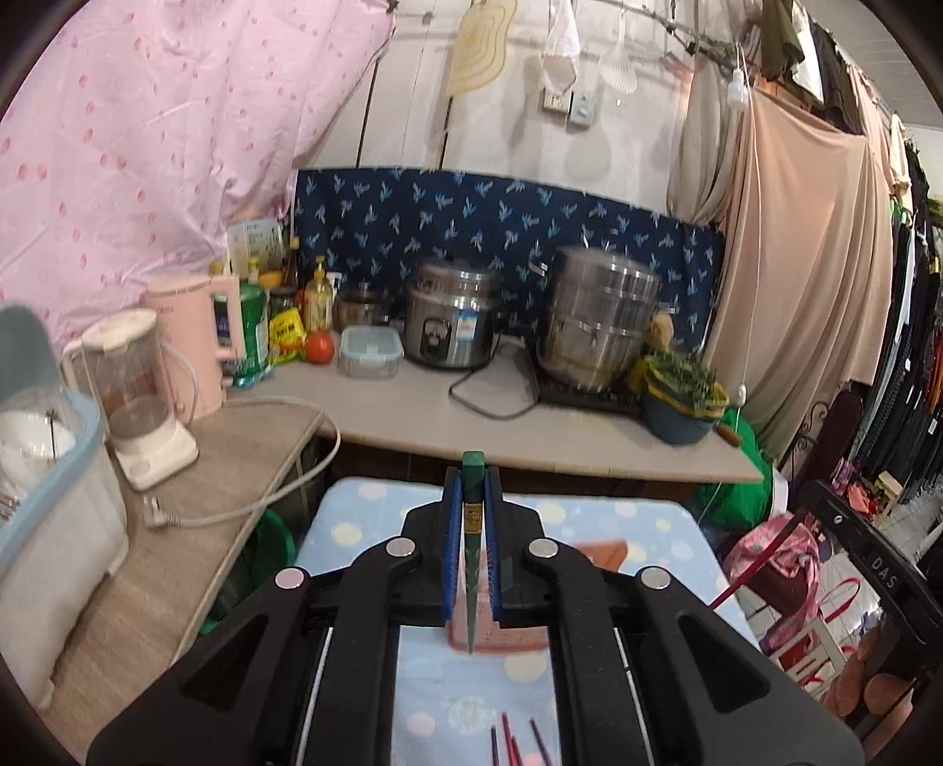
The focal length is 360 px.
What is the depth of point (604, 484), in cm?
80.3
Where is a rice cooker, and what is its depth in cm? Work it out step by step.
Pixel: (451, 319)
Edge pixels: (445, 369), (457, 261)
Size in pixels = √((457 − 445)² + (369 − 261)²) = 109 px
True size ≈ 27.0 cm
Depth = focal length × true size ÷ size in pixels = 360 × 27.0 ÷ 109 = 89.2 cm
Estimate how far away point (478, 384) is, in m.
0.90
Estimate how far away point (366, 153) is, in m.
1.01
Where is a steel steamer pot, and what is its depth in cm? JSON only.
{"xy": [602, 322], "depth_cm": 76.5}
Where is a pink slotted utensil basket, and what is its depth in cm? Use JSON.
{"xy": [513, 640], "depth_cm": 33.2}
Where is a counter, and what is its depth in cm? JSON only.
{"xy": [413, 413], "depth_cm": 73.7}
